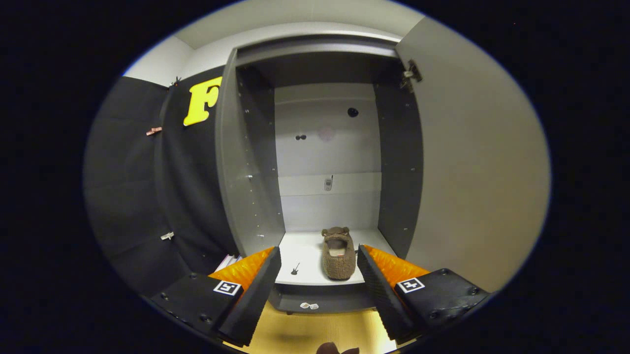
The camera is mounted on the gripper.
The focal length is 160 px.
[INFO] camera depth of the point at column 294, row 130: 516 mm.
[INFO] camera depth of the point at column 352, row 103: 492 mm.
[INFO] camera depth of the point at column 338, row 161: 532 mm.
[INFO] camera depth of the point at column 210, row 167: 644 mm.
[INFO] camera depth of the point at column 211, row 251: 688 mm.
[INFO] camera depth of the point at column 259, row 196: 369 mm.
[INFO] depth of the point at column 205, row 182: 648 mm.
